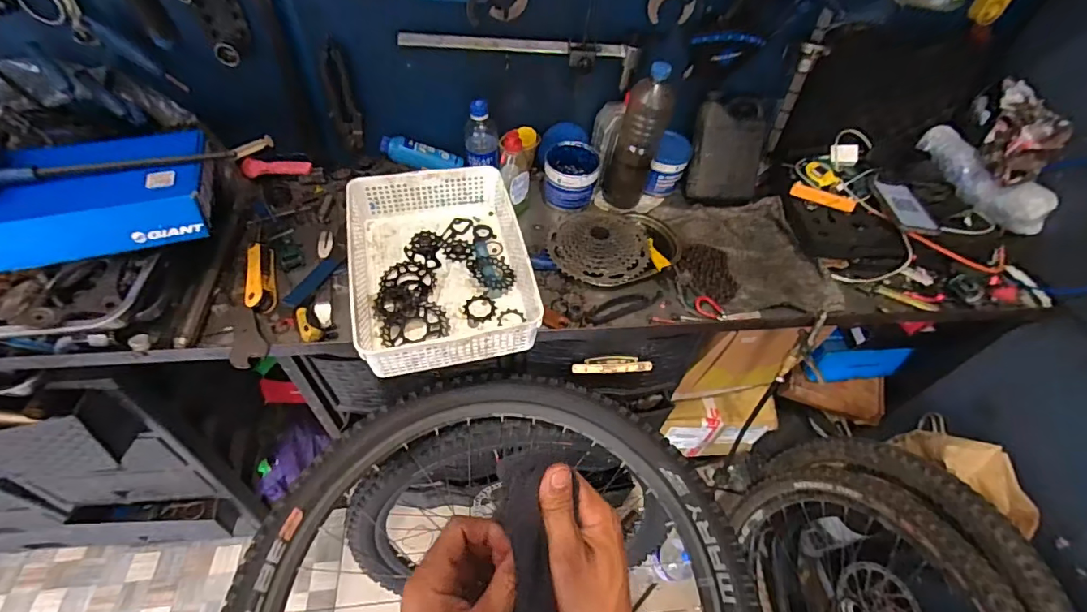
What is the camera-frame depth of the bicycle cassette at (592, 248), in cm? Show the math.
Edge pixels: (547, 248), (648, 248)
Actual size parallel to the image plane ≈ 17.7 cm
Size in the image = 648 − 547 = 101 px
Focal length ≈ 480 px
Depth = focal length × actual size ÷ size in the image = 480 × 17.7 ÷ 101 = 84.1 cm
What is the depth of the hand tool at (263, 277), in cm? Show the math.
Edge pixels: (260, 242), (260, 312)
Actual size parallel to the image plane ≈ 11.0 cm
Size in the image = 312 − 242 = 70 px
Depth = focal length × actual size ÷ size in the image = 480 × 11.0 ÷ 70 = 75.4 cm
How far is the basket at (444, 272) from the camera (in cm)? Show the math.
Edge pixels: (444, 170), (444, 368)
Actual size parallel to the image plane ≈ 30.2 cm
Size in the image = 368 − 170 = 198 px
Depth = focal length × actual size ÷ size in the image = 480 × 30.2 ÷ 198 = 73.2 cm
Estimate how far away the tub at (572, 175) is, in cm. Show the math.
Edge pixels: (572, 141), (572, 210)
Actual size parallel to the image plane ≈ 13.1 cm
Size in the image = 210 − 141 = 69 px
Depth = focal length × actual size ÷ size in the image = 480 × 13.1 ÷ 69 = 91.1 cm
